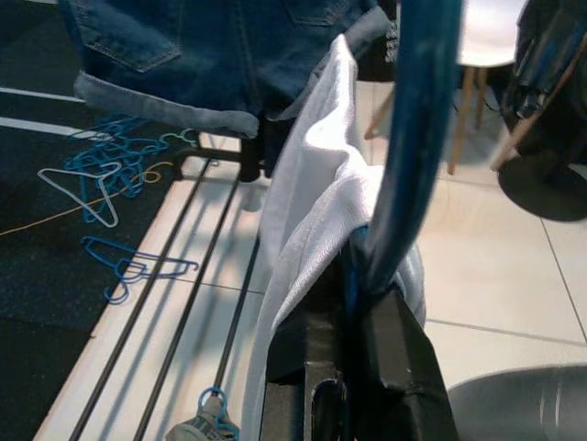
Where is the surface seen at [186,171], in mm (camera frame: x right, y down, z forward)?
(-378, -161, 1277)

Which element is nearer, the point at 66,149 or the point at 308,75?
the point at 308,75

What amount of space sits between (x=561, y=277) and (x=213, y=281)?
101.4cm

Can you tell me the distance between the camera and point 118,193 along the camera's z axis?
3.859 ft

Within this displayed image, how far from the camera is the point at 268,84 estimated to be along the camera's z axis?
1.582 feet

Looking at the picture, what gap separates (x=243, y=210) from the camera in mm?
1182

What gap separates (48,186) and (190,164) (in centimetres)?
44.4

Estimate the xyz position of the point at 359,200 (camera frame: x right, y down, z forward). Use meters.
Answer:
(0.012, -0.003, 0.072)

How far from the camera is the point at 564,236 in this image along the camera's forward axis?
3.918 feet

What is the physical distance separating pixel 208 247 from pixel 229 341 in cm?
29.3

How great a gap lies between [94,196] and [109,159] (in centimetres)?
17.1

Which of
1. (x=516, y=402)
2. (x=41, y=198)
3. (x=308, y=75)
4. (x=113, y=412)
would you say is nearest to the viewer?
(x=516, y=402)

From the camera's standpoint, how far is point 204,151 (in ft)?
3.977

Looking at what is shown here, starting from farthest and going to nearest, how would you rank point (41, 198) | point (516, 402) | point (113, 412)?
point (41, 198)
point (113, 412)
point (516, 402)

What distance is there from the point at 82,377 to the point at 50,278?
0.967 feet

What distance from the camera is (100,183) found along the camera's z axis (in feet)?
3.925

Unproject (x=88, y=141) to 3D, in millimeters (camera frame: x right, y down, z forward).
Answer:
(-746, -277, 1330)

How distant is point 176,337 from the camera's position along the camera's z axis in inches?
34.89

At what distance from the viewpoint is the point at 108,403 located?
795 mm

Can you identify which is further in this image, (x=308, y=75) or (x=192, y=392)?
(x=192, y=392)

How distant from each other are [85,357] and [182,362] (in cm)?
22.0

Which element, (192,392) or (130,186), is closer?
(192,392)

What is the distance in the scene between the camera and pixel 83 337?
0.878 m
